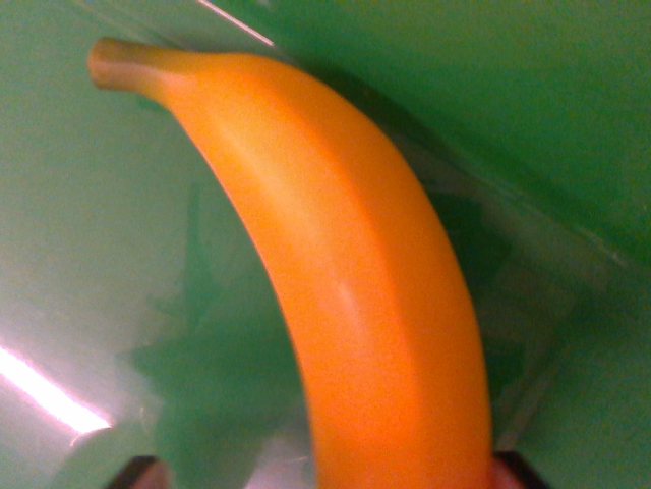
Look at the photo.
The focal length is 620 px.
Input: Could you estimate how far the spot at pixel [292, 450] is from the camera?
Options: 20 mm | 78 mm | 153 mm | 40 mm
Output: 153 mm
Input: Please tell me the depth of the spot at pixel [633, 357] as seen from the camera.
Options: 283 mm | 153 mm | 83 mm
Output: 153 mm
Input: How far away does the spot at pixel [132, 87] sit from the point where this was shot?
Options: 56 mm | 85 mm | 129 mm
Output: 129 mm
